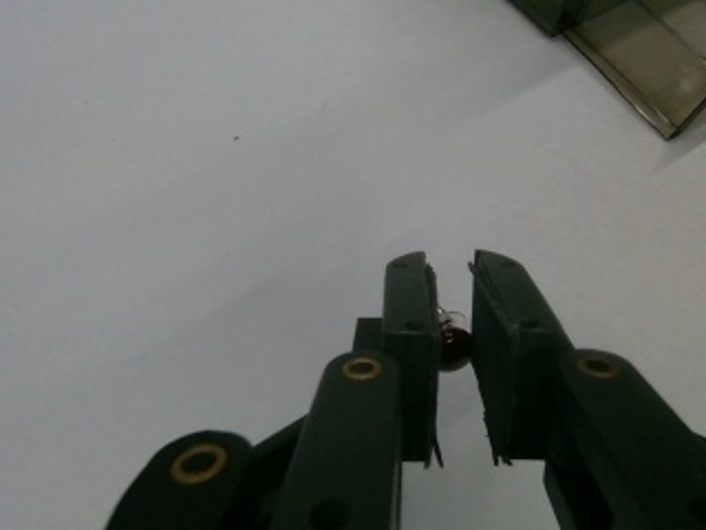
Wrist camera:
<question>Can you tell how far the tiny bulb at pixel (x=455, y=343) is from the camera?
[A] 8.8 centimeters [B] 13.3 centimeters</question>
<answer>[A] 8.8 centimeters</answer>
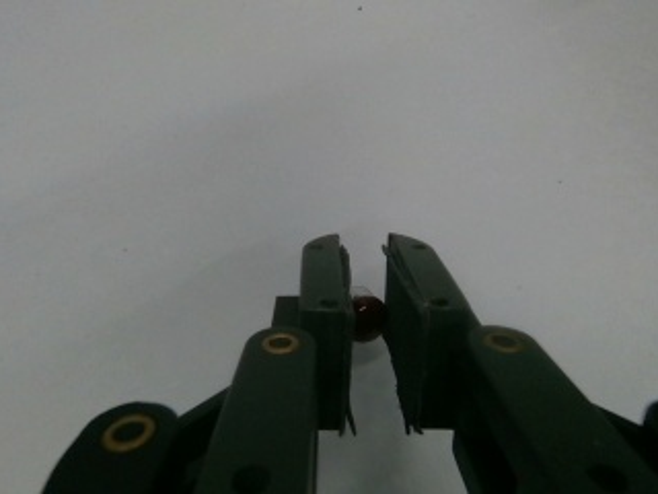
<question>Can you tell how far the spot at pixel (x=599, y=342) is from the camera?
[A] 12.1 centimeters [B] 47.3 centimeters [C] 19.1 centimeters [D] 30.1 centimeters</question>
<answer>[A] 12.1 centimeters</answer>
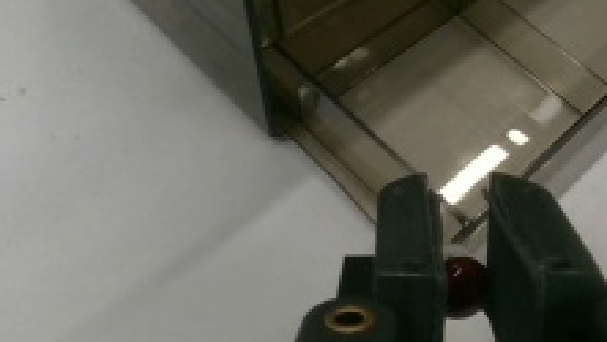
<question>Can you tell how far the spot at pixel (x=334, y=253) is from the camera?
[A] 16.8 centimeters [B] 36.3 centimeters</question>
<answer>[A] 16.8 centimeters</answer>
